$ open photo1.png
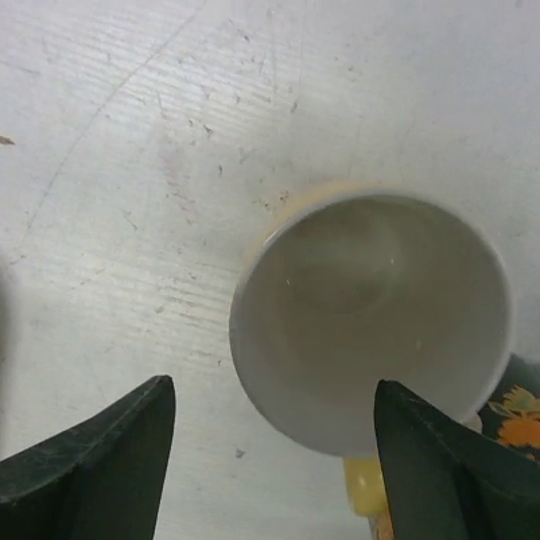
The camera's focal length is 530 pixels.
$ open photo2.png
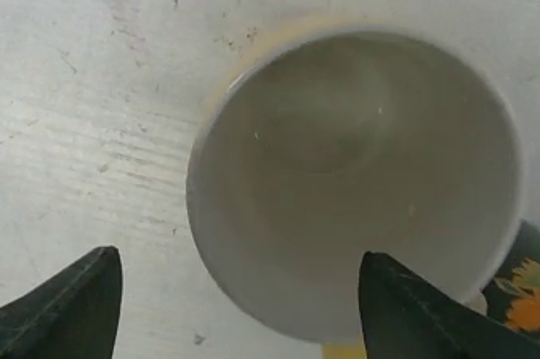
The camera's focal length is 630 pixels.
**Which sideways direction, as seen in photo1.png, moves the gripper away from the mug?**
left

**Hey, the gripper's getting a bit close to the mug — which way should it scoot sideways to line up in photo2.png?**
right

